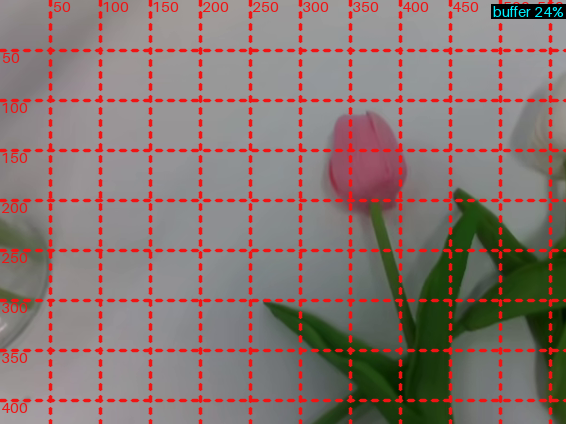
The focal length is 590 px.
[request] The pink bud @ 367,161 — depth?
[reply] 371 mm
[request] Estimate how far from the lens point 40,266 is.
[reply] 396 mm
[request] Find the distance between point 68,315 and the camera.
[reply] 384 mm
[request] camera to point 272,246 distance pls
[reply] 388 mm
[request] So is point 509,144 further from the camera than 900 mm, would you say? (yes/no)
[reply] No
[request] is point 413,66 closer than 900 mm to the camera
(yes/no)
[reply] Yes
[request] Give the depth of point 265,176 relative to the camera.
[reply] 407 mm
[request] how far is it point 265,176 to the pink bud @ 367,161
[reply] 74 mm
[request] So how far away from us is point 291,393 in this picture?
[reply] 354 mm
